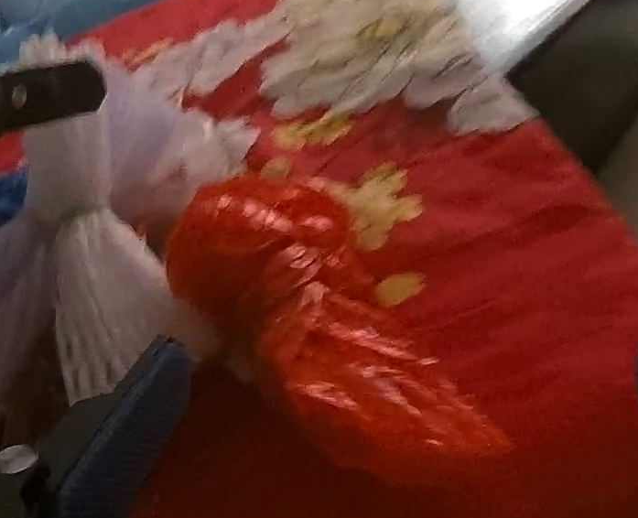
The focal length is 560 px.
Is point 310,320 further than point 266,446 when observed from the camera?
No

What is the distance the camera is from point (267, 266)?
0.171 meters

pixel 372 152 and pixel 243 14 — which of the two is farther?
pixel 243 14

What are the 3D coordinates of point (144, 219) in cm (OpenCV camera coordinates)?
(-7.9, -1.6, 24.5)

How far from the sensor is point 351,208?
0.253 m

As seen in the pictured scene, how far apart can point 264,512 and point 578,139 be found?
88.3 cm

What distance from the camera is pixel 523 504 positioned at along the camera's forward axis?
13.4 centimetres

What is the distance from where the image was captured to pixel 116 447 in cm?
8.8

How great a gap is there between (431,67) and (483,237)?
0.144 metres

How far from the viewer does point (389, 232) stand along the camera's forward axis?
0.233m

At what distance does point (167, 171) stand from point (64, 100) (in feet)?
0.267

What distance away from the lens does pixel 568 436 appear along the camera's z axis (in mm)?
142

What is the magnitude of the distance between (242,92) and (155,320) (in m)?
0.241

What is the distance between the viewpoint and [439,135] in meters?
0.273

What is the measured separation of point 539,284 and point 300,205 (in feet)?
0.288

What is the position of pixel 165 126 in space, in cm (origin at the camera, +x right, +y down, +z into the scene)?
(-7.4, -6.0, 25.6)

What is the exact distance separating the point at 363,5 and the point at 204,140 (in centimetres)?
23.9

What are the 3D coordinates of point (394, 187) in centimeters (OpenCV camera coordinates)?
(3.4, -3.3, 25.7)

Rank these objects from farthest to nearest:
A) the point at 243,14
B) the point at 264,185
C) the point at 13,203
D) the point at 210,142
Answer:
the point at 243,14
the point at 210,142
the point at 13,203
the point at 264,185

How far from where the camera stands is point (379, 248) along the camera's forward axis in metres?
0.227

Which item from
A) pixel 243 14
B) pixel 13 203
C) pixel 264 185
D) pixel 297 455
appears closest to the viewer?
pixel 297 455

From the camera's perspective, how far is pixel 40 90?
16.2 centimetres
